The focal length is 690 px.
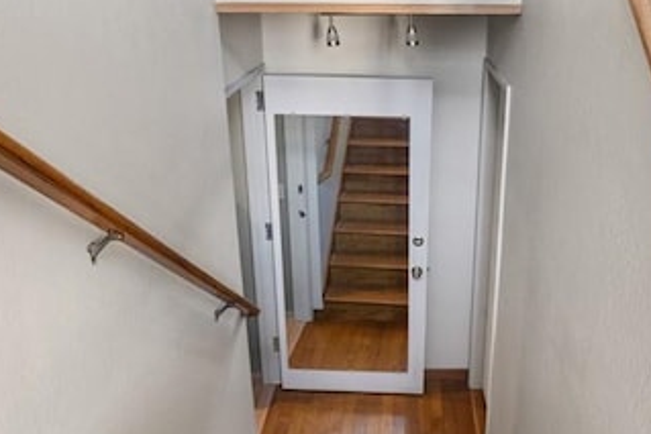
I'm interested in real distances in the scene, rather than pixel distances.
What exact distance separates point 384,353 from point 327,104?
1.76 m

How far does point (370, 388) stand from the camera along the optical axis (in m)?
4.23

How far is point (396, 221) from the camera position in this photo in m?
5.04

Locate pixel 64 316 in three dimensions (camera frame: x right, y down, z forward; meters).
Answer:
(-0.52, 0.20, 1.46)

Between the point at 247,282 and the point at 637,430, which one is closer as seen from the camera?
the point at 637,430

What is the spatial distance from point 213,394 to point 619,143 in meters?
1.90

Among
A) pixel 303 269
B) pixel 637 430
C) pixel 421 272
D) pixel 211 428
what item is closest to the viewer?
pixel 637 430

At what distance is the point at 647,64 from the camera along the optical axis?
42.7 inches

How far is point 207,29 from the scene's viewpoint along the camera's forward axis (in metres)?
2.52

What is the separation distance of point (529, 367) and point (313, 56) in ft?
6.49

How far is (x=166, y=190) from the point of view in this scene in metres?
2.09

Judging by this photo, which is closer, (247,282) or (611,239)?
(611,239)

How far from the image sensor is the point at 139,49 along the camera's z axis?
1.86 m

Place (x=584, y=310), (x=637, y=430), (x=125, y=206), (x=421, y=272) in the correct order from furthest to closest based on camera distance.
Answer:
(x=421, y=272), (x=125, y=206), (x=584, y=310), (x=637, y=430)

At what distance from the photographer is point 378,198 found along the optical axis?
5.08 metres

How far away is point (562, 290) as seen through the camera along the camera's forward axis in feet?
5.69

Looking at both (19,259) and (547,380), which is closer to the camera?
(19,259)

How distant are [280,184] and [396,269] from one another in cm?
125

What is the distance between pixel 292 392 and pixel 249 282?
82 cm

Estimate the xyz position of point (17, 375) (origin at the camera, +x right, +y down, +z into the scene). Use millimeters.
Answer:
(-535, 280, 1296)

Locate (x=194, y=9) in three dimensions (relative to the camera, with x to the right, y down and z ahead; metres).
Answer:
(-0.43, -0.70, 2.38)

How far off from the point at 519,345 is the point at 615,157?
4.44 feet

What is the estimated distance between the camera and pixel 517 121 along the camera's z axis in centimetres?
249
